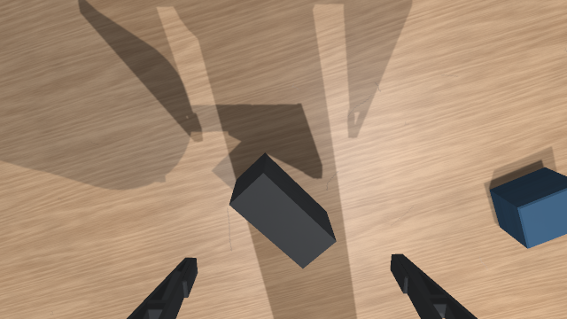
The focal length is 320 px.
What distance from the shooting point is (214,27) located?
0.188 metres

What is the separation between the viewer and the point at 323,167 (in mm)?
218

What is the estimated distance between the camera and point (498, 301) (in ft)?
0.853

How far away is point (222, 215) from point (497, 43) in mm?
208

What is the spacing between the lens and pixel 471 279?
9.93 inches

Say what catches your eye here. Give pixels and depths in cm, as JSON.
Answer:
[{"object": "block", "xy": [283, 211], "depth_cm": 18.6}]

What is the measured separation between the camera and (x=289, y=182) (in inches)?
8.16

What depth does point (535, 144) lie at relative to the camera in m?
0.218

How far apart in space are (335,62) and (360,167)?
7.2cm

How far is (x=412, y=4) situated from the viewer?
0.616 ft

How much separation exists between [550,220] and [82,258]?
1.048ft

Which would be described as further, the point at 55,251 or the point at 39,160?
the point at 55,251

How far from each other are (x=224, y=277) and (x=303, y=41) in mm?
178

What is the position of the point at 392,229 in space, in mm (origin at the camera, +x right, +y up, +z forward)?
(80, -52, 236)

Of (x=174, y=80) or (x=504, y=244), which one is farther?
(x=504, y=244)

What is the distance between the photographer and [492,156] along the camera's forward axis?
0.219 m

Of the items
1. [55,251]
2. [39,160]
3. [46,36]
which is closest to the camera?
[46,36]

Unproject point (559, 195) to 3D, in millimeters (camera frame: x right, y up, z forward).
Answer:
(170, -22, 198)
